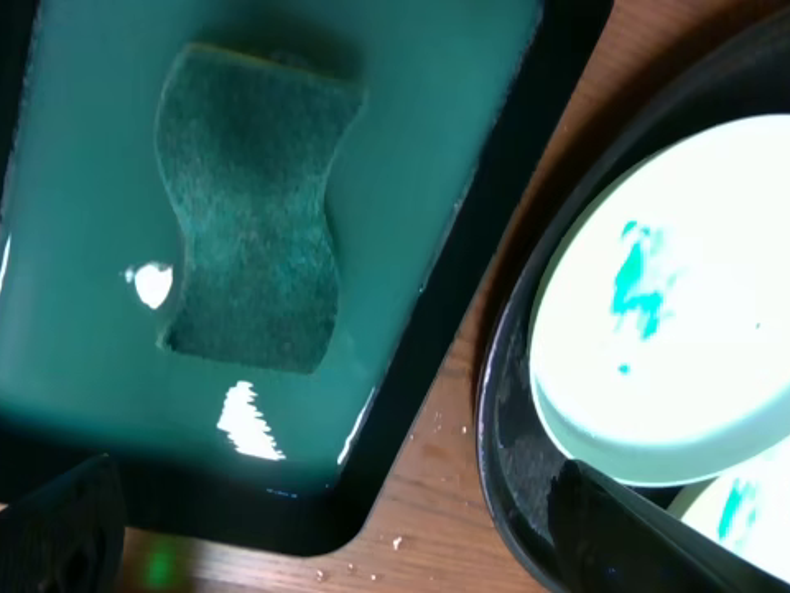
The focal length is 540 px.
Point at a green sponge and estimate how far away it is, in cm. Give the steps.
Pixel: (255, 116)
Edges: (229, 360), (266, 61)
Size in the image = √((266 - 229)² + (360 - 61)²) = 301 px
Physical size ≈ 11.7 cm
Distance from the camera = focal length × physical size / size in the image = 540 × 11.7 / 301 = 21.0 cm
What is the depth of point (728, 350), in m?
0.274
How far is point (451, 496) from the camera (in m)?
0.295
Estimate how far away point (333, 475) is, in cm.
27.7
